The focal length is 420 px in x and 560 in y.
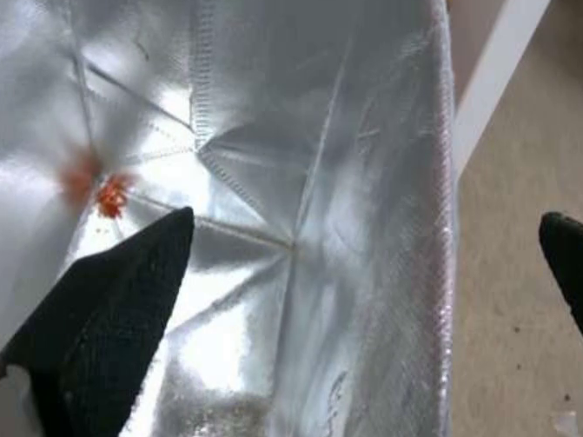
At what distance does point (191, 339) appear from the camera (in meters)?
0.349

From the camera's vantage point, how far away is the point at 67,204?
14.65 inches

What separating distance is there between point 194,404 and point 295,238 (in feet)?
0.435

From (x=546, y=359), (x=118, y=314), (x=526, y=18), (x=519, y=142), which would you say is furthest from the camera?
(x=519, y=142)

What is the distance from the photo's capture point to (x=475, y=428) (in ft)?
1.132

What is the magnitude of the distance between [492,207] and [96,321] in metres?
0.465

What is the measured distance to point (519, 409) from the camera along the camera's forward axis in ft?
1.170

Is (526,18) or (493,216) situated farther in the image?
(493,216)

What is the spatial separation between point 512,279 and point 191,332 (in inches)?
12.52

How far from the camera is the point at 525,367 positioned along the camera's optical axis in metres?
0.376

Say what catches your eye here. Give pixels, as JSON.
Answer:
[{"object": "bag", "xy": [431, 175]}]

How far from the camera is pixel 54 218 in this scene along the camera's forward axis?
0.352 meters

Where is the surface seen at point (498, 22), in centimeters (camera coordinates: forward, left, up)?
(20.3, -10.6, 7.5)

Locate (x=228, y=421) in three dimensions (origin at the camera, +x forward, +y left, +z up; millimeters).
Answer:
(324, 46, -114)

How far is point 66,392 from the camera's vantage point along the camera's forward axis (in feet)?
0.229

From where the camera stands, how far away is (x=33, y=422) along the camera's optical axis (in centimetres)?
6.6

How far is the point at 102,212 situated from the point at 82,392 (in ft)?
1.098

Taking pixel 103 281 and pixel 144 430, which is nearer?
pixel 103 281
